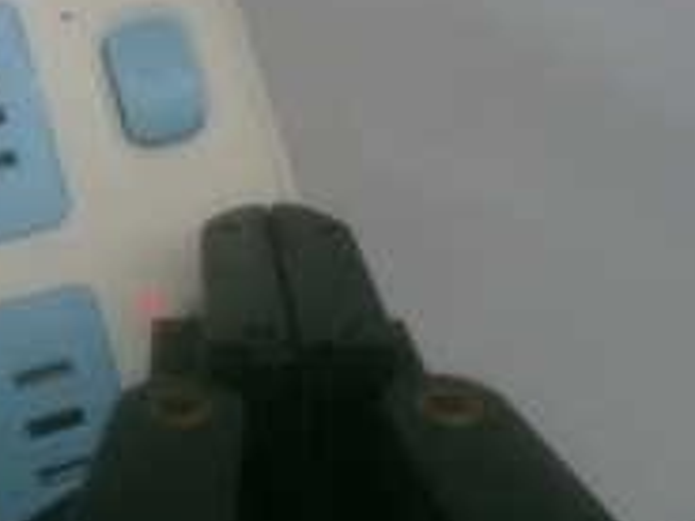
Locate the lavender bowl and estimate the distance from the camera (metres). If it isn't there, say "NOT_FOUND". NOT_FOUND
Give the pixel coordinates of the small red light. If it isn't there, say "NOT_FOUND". (x=149, y=300)
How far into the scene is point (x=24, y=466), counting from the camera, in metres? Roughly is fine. 0.10
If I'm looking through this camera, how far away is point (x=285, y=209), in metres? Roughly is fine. 0.11
